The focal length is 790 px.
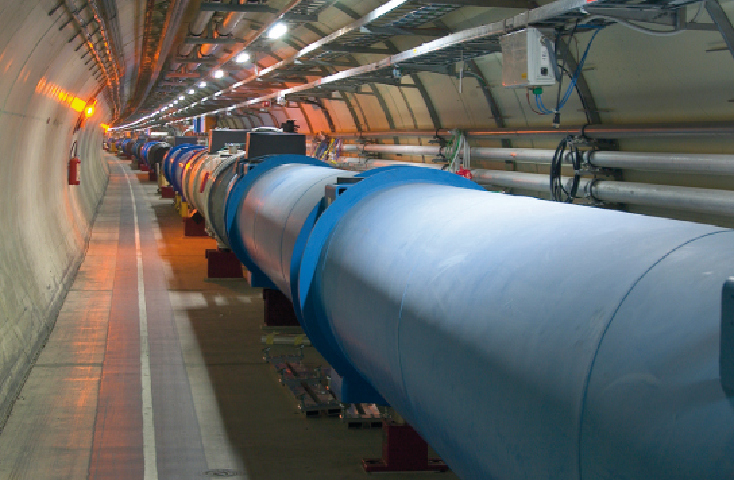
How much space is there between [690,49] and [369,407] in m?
4.26

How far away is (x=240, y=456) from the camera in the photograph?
5.15m

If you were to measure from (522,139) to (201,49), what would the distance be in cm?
848

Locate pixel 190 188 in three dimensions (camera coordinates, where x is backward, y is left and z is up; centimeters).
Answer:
(-1397, 313, 93)

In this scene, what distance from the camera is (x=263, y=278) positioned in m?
7.39

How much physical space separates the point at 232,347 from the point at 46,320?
1999 millimetres

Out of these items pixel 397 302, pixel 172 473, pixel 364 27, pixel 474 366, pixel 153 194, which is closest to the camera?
pixel 474 366

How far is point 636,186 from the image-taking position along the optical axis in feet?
24.3

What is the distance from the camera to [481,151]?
11129mm

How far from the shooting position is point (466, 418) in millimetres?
2356

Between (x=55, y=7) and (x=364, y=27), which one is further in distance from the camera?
(x=364, y=27)

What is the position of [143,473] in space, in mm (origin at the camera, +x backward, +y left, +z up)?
(-4805, 1351, -1414)

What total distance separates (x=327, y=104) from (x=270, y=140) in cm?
920

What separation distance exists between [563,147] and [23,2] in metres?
5.53

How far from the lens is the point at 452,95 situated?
40.7 ft

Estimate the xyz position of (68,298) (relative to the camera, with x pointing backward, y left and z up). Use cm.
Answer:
(-963, 365, -71)

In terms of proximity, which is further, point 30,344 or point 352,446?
point 30,344

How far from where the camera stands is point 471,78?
11.4 meters

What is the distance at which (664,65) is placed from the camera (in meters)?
7.44

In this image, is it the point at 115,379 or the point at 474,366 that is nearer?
the point at 474,366

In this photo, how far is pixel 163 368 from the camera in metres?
6.95

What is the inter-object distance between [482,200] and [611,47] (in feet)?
18.3

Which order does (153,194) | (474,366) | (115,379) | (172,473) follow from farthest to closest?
(153,194) → (115,379) → (172,473) → (474,366)
